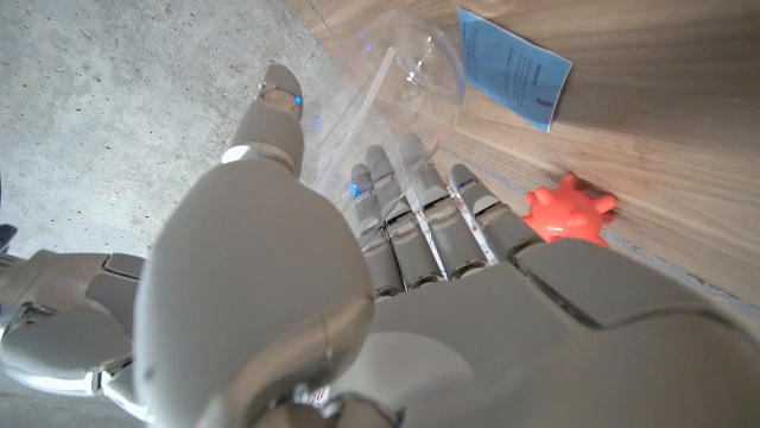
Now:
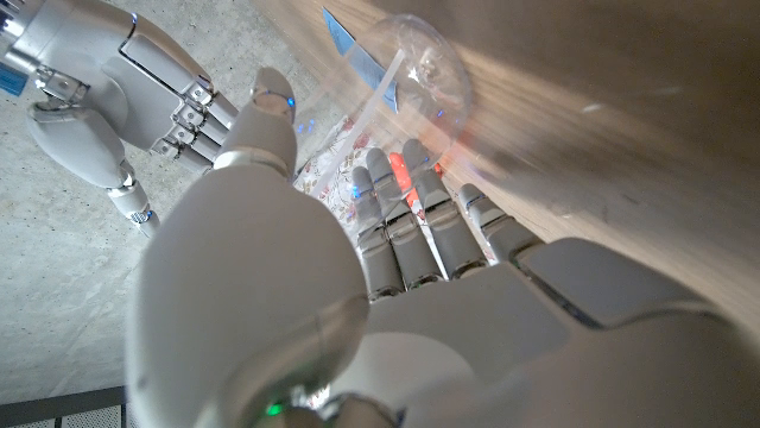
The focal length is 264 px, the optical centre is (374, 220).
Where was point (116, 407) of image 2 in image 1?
out of view
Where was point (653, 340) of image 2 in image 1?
on the gripper
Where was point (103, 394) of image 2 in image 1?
out of view
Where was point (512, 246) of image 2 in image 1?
on the gripper
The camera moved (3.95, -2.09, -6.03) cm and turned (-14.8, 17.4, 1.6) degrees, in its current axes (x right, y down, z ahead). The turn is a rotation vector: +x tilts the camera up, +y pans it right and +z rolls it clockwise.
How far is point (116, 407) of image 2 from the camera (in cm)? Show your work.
Match in image 1: out of view, so can't triangulate
Depth by eye ~ 117.9 cm
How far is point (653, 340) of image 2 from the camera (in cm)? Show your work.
Match in image 1: it moves with the camera, so can't triangulate
Depth by eye ~ 4.7 cm
